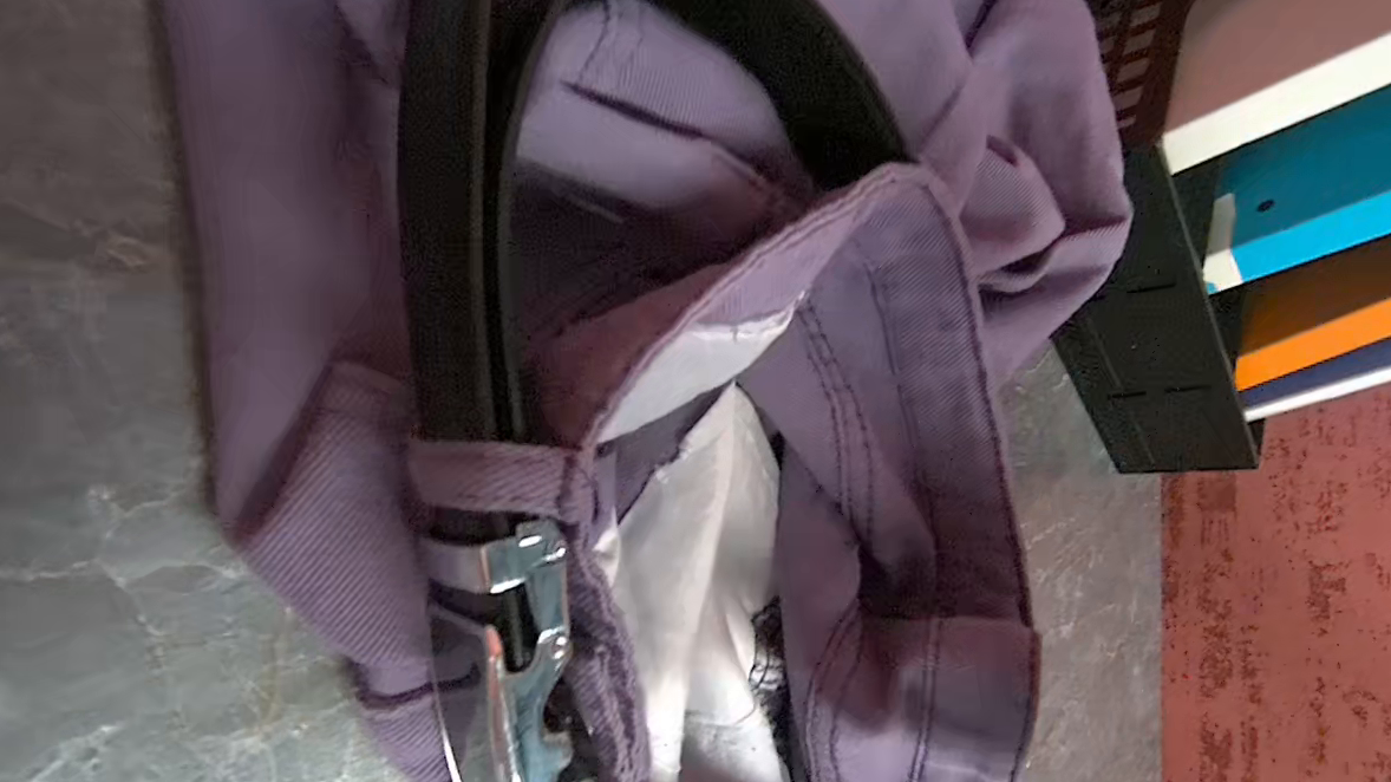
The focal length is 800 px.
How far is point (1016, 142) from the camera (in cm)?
32.1
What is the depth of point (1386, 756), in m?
0.584
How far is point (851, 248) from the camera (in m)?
0.231
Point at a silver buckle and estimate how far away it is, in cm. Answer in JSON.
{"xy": [507, 754], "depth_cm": 15.2}
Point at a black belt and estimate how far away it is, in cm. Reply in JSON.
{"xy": [475, 30], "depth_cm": 14.6}
